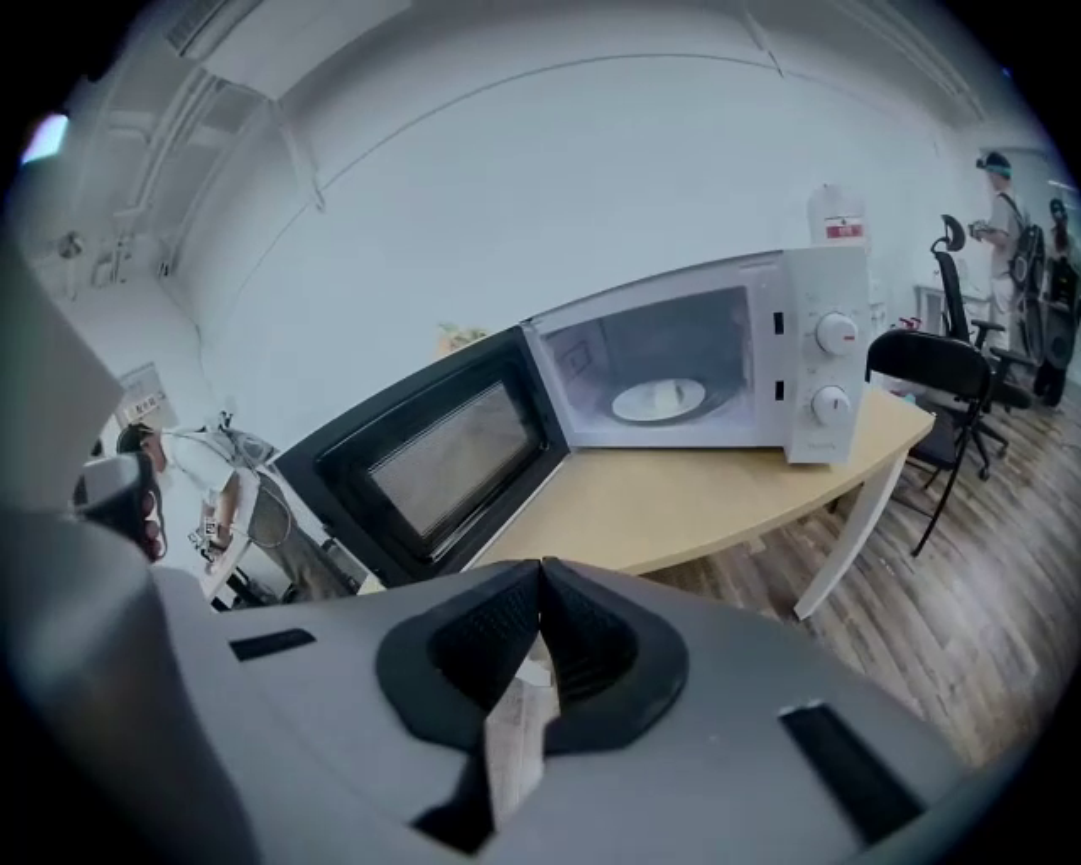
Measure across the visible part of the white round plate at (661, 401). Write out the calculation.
True size ≈ 15.3 cm
Opposite edges: (612, 409), (705, 392)
Size in pixels = sqrt((705 - 612)^2 + (409 - 392)^2) = 95 px
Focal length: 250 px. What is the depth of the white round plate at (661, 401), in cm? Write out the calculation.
Depth = focal length * true size / size in pixels = 250 * 15.3 / 95 = 40.3 cm
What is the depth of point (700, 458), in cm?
32.7
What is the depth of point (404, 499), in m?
0.260
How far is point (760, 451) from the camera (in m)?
0.285
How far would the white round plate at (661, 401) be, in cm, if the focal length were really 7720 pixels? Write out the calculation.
Depth = focal length * true size / size in pixels = 7720 * 15.3 / 95 = 1243.3 cm
